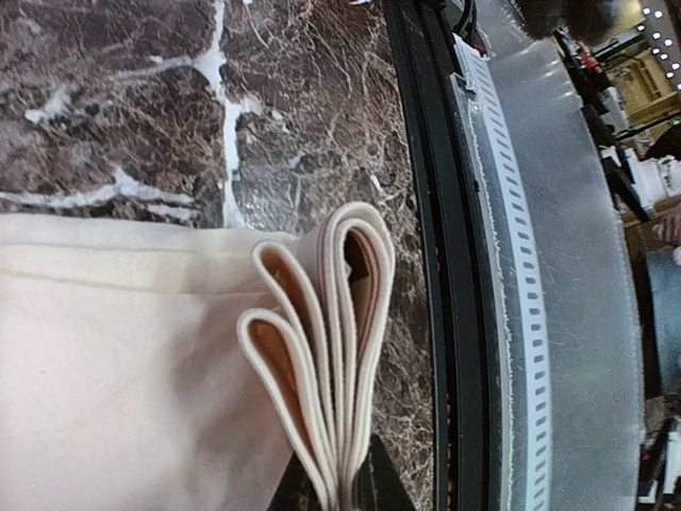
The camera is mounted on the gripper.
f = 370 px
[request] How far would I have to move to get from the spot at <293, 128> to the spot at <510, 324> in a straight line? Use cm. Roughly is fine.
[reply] Measured in 3D, the distance from the spot at <293, 128> to the spot at <510, 324> is 17 cm.
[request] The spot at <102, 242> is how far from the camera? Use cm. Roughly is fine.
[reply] The spot at <102, 242> lies at roughly 9 cm from the camera.
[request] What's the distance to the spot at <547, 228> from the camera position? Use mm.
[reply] From the lens, the spot at <547, 228> is about 269 mm away.
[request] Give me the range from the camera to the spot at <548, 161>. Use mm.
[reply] The camera sees the spot at <548, 161> at a depth of 318 mm.
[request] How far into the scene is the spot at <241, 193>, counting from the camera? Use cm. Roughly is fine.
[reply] The distance from the camera to the spot at <241, 193> is 13 cm.
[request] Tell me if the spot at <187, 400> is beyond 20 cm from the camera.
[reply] no
